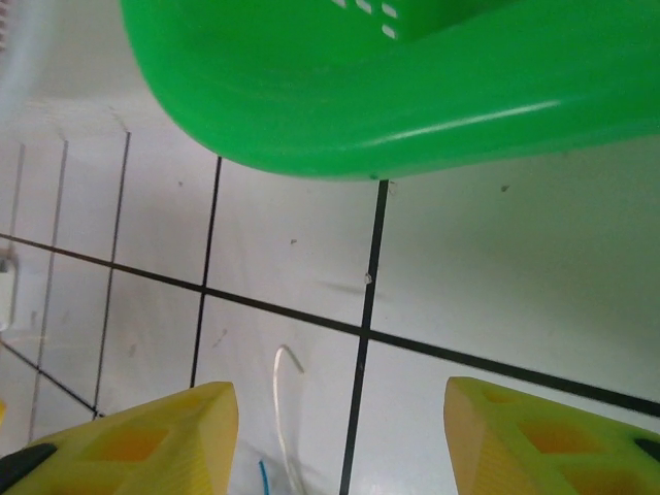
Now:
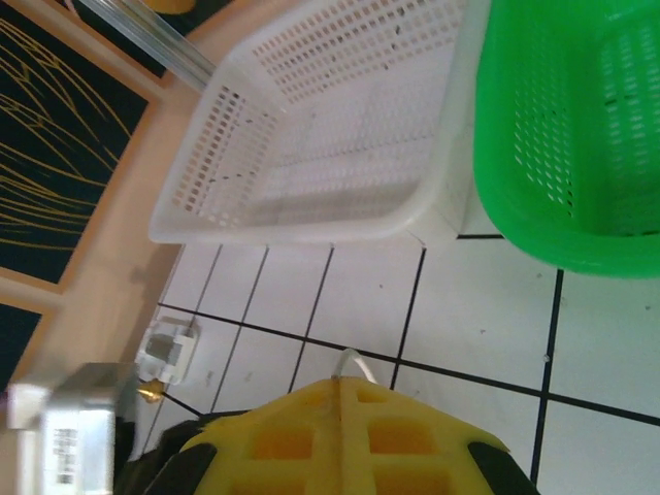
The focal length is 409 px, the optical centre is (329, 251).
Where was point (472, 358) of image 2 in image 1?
[282, 281]
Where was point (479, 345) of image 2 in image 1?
[289, 263]
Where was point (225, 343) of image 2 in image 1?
[41, 276]
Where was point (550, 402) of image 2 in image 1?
[370, 343]
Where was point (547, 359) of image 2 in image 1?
[368, 280]
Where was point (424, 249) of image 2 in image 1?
hidden
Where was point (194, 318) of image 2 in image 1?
[11, 245]
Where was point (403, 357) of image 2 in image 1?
[208, 284]
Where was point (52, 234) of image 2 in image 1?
out of view
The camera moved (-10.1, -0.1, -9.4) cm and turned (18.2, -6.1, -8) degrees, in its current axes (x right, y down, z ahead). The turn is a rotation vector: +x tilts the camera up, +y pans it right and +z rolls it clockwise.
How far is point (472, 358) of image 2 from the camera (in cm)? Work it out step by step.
Match in image 1: (282, 281)
Lens distortion: small
Without the rotation = (282, 281) rotated by (-18.2, 6.1, 8) degrees = (311, 414)
Parallax in x = 311 − 472 = -161 px
Pixels from centre = 311 − 329 = -18 px
Depth = (focal length × move right − pixels from centre × move ahead) / parallax = (409 × (-10.1) − (-18) × (-9.4)) / (-161) = (-4130.9 − 169.2) / (-161) = -4300.1 / (-161) = 26.7 cm
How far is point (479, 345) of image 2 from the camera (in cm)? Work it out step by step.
Match in image 1: (289, 263)
Lens distortion: small
Without the rotation = (289, 263) rotated by (-18.2, 6.1, 8) degrees = (321, 395)
Parallax in x = 321 − 479 = -158 px
Pixels from centre = 321 − 329 = -8 px
Depth = (focal length × move right − pixels from centre × move ahead) / parallax = (409 × (-10.1) − (-8) × (-9.4)) / (-158) = (-4130.9 − 75.2) / (-158) = -4206.1 / (-158) = 26.6 cm
